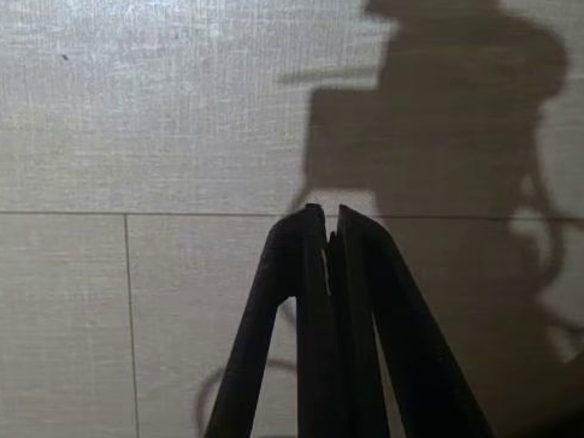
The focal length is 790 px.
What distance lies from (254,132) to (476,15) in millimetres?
141

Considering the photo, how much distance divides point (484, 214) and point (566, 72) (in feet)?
0.31

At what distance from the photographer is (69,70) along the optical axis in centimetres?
45.2

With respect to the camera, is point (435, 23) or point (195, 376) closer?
point (435, 23)

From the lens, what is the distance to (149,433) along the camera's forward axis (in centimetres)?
53.0

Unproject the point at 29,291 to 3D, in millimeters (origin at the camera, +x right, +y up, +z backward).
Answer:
(-169, -47, -495)

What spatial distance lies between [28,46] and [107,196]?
98mm

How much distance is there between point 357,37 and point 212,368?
23.0cm

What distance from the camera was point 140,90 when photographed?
1.502ft

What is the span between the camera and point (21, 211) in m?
0.48

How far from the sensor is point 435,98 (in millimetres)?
465

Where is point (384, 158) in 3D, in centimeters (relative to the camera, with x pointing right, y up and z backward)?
(5.5, 3.6, -47.5)

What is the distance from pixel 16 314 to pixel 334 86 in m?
0.25

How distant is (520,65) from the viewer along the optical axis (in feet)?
1.51

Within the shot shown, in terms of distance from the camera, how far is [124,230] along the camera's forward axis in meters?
0.48

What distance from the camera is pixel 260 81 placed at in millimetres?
458

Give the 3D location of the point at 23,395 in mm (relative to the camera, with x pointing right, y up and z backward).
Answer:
(-183, -120, -518)

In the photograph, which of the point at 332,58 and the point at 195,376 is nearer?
the point at 332,58

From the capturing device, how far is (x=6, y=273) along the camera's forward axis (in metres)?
0.49

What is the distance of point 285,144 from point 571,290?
8.13 inches
